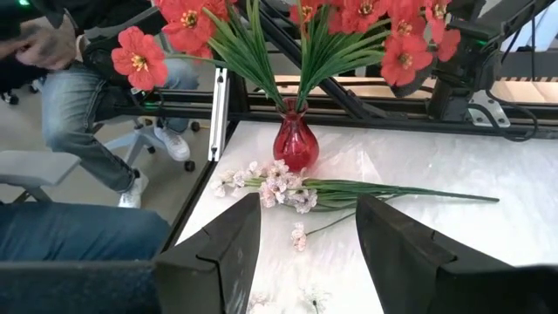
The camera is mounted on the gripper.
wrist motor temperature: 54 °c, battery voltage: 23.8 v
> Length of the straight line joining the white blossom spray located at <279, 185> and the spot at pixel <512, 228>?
28 cm
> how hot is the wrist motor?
the wrist motor is at 54 °c.
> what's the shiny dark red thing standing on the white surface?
it's a small vase.
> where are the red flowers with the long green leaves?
they're in the vase standing at the back of the table.
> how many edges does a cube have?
a cube has 12 edges.
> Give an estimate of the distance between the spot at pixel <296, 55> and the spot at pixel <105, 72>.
36 cm
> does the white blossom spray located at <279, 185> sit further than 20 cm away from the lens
yes
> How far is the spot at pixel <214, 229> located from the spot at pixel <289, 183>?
29 cm
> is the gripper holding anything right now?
no, its fingers are open and there's nothing held between them.
